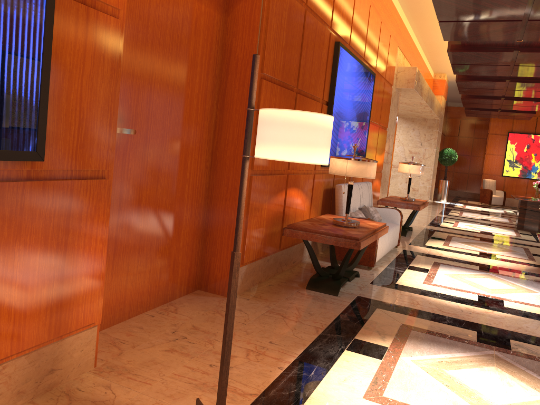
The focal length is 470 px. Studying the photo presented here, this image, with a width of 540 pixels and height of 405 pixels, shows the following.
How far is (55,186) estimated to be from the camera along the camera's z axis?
2097mm

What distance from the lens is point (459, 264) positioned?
20.5 ft

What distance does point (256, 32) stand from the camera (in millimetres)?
3763

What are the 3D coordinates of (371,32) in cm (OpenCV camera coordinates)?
(149, -222, 685)

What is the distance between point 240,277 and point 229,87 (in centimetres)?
161

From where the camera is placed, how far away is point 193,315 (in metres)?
3.45

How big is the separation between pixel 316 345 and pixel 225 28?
2583mm

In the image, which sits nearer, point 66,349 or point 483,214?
point 66,349

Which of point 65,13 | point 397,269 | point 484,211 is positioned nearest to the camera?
point 65,13

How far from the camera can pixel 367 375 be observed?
2785mm

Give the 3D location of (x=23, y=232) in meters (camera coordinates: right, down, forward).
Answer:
(-1.04, 0.21, 1.98)

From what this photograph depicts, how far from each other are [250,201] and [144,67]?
1411 mm

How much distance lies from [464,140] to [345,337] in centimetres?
1958

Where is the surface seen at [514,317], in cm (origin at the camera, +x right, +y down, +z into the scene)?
(221, 121, 422)

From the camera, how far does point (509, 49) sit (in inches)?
306

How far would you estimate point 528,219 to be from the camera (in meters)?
10.7

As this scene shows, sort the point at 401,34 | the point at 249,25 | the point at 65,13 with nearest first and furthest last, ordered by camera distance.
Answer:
the point at 65,13
the point at 249,25
the point at 401,34

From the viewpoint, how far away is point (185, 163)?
11.9ft

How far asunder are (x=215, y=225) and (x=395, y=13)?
6.17 meters

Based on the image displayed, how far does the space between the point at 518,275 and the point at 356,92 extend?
10.3 feet

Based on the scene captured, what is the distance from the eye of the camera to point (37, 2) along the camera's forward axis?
1.84 meters

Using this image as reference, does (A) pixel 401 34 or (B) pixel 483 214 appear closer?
(A) pixel 401 34

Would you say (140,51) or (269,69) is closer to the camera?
(140,51)
